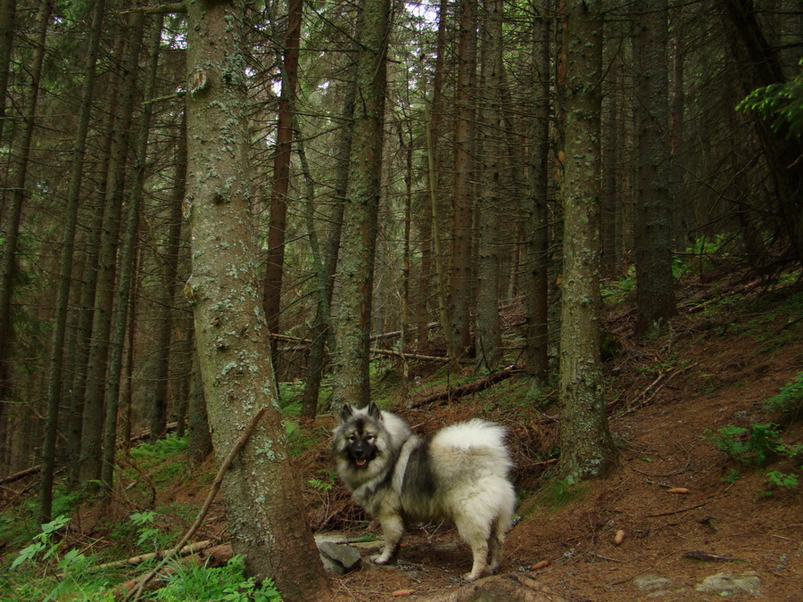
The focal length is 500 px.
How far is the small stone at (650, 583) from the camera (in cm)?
397.6
